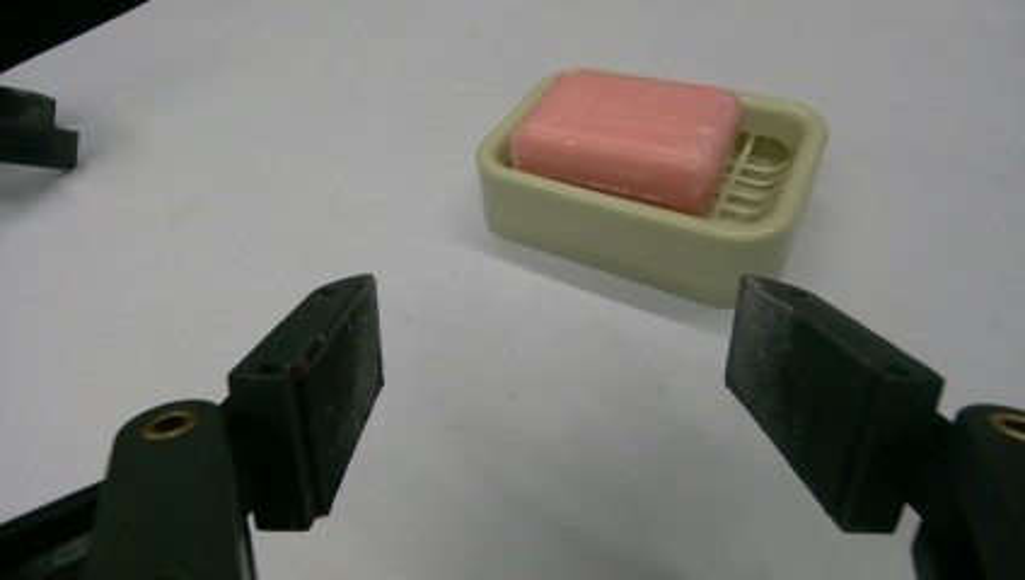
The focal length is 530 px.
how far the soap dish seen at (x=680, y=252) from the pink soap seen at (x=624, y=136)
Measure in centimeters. Approximately 4.5 cm.
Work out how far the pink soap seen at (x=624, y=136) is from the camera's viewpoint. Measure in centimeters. Approximately 18.5 cm.
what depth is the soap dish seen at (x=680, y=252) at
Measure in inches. Approximately 7.0 in.
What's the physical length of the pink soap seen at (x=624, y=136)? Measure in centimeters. Approximately 7.4 cm.
